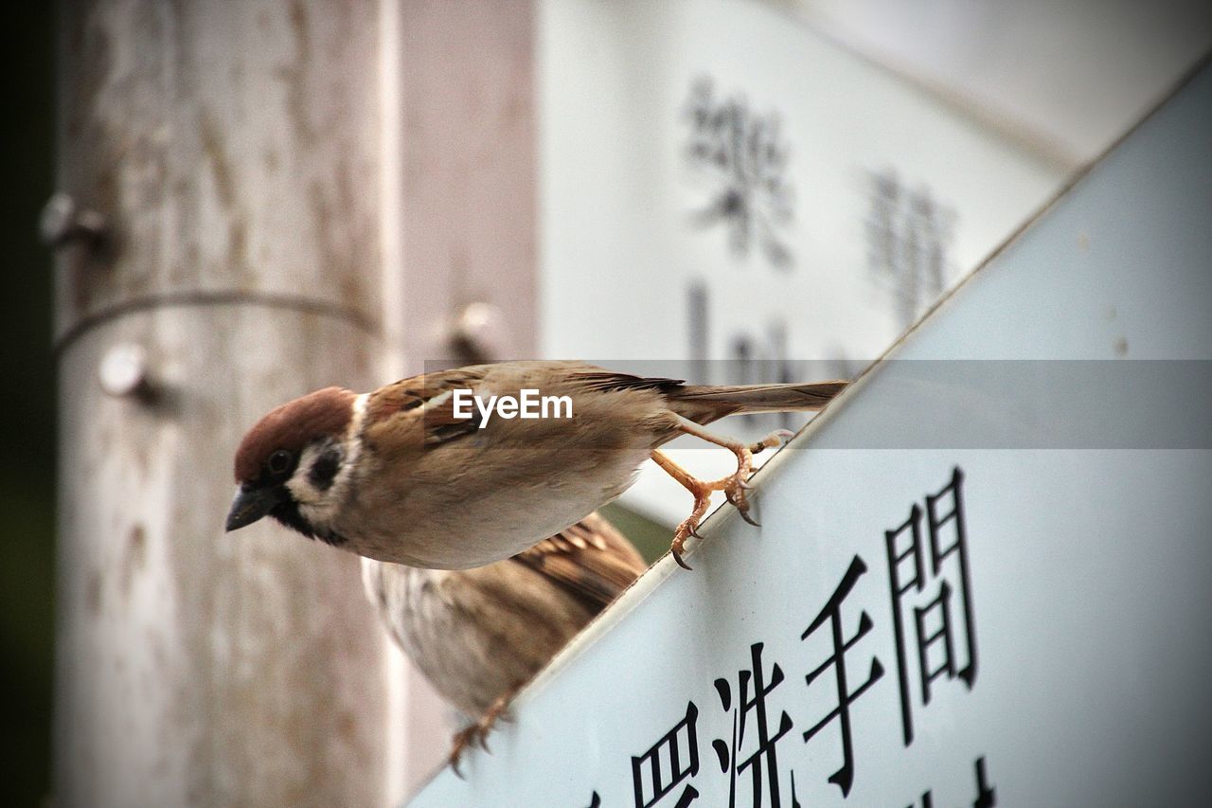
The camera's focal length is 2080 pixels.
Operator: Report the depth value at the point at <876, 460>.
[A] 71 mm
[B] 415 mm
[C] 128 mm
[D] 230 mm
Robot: [B]
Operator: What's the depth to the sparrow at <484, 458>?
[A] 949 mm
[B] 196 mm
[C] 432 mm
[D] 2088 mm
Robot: [C]
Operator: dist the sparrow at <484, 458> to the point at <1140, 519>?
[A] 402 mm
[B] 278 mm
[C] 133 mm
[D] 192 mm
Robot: [C]
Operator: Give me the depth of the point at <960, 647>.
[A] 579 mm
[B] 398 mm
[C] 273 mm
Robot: [B]
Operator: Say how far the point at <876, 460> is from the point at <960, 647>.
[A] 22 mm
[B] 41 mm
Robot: [B]
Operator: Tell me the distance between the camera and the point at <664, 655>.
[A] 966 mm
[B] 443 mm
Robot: [B]
